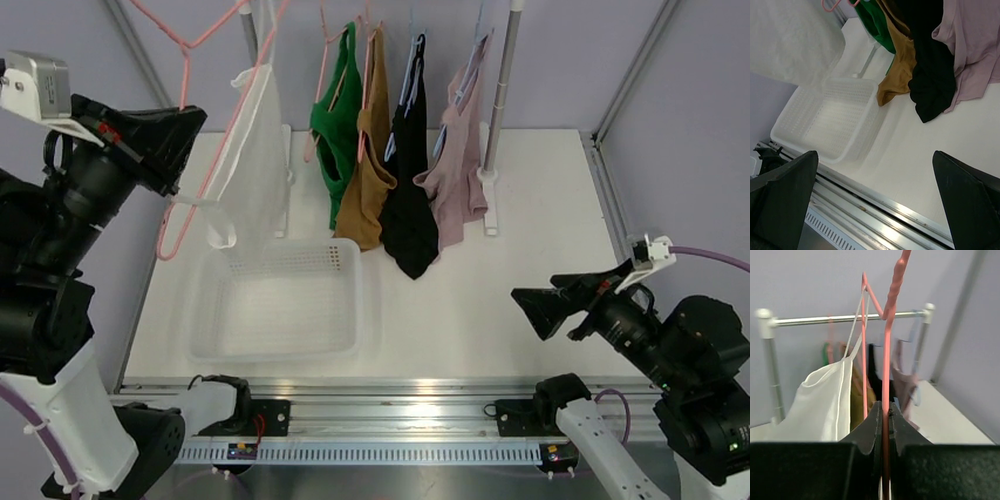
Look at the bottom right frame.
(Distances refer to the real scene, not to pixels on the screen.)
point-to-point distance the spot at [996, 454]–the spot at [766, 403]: 90.7cm
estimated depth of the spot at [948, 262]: 79.5cm
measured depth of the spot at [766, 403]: 81.7cm
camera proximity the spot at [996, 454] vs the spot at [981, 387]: the spot at [996, 454]
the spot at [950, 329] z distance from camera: 105.4cm
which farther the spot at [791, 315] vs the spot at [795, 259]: the spot at [791, 315]
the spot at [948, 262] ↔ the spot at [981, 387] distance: 60.8cm
